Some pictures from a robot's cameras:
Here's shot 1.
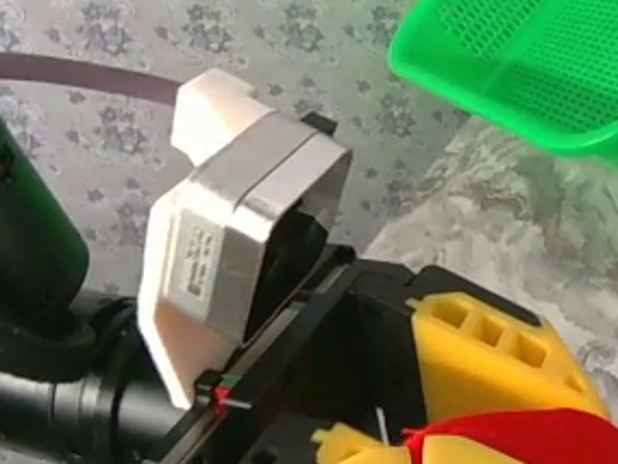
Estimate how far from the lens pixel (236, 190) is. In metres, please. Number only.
0.19
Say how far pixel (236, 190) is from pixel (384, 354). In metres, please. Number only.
0.09
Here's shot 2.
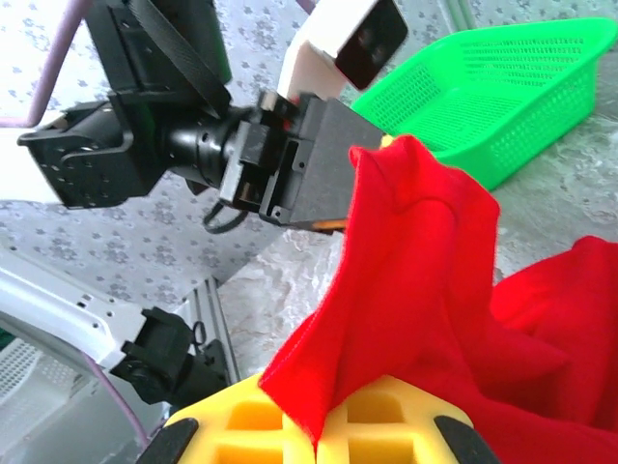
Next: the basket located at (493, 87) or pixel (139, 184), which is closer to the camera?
pixel (139, 184)
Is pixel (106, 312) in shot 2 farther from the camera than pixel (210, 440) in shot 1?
yes
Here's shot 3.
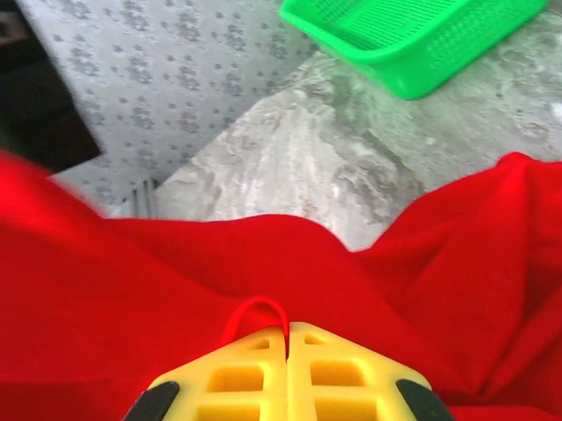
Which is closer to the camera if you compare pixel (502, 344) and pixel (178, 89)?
pixel (502, 344)
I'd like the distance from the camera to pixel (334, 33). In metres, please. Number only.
0.62
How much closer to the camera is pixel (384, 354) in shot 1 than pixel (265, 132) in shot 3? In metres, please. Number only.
0.32
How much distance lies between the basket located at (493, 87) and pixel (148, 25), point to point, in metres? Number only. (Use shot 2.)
0.62
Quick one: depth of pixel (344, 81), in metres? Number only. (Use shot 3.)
0.53
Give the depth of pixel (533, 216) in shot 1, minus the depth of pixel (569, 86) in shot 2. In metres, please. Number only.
0.20
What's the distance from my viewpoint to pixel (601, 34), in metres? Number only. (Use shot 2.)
0.42
